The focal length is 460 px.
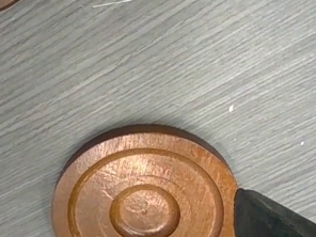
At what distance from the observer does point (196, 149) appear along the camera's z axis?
25.1 cm

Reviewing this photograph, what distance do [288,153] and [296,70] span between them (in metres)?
0.048

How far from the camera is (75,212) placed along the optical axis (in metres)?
0.263

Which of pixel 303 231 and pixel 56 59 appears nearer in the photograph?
pixel 303 231

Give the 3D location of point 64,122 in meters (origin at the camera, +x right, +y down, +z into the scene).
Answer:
(-0.052, 0.002, 0.250)

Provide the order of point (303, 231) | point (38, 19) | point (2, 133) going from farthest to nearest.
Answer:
point (2, 133), point (38, 19), point (303, 231)

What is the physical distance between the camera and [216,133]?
0.258 m

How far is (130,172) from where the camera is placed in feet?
0.834

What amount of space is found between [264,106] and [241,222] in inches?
4.81

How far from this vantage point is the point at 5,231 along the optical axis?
27.5 cm

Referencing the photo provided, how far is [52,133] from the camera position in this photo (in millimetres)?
252

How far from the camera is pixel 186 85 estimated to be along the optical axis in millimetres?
247

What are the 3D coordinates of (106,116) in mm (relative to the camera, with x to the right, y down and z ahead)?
(-29, -1, 250)

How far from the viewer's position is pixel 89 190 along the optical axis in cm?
25.8

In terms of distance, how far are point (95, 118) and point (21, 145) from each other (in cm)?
4.5

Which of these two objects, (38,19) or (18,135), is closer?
(38,19)

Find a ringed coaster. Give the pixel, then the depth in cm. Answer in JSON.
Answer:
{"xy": [145, 207], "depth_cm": 26.6}

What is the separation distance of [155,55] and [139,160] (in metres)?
0.057
